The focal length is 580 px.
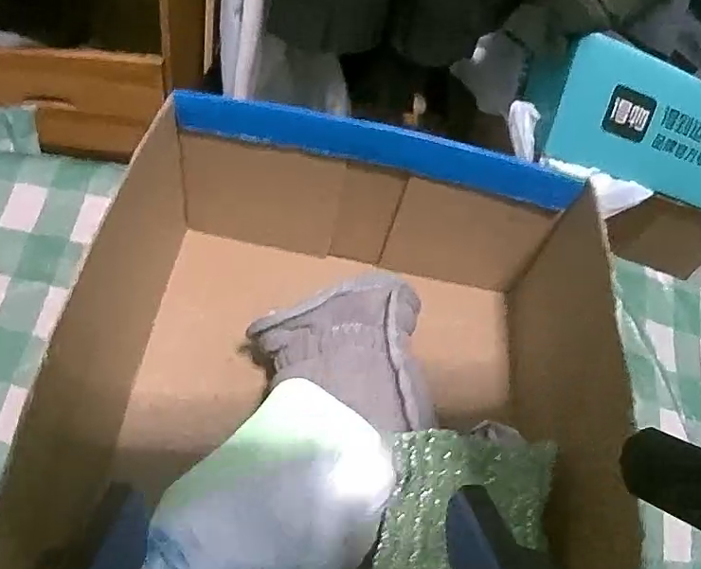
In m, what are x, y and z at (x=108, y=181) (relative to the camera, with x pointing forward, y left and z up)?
(0.383, 0.170, 0.076)

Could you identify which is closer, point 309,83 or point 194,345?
point 194,345

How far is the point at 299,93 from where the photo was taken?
773 millimetres

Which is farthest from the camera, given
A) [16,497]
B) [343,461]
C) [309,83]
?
[309,83]

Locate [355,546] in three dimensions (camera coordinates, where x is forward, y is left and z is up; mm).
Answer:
(228, -4, -110)

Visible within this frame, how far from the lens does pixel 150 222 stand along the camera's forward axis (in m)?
0.289

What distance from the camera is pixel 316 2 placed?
51.4 centimetres

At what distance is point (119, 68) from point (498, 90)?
1.621ft

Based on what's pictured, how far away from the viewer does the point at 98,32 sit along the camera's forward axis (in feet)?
2.595

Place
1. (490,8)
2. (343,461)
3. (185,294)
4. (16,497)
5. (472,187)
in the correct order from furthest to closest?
(490,8)
(185,294)
(472,187)
(343,461)
(16,497)

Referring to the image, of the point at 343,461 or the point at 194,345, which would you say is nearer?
the point at 343,461

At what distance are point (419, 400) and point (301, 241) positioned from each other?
13.3 centimetres

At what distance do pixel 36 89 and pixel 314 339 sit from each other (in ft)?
2.378

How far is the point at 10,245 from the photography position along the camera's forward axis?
34.5 cm

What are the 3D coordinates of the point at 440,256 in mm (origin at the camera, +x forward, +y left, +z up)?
(354, -55, 18)

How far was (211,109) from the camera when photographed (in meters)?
0.283

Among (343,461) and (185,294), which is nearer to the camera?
(343,461)

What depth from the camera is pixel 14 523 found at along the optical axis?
168mm

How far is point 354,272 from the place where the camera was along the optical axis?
14.43 inches

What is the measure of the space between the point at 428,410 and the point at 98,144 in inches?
28.88

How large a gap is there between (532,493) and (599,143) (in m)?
0.424

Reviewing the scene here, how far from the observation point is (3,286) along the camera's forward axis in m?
0.330

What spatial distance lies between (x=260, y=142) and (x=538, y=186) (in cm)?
14.8
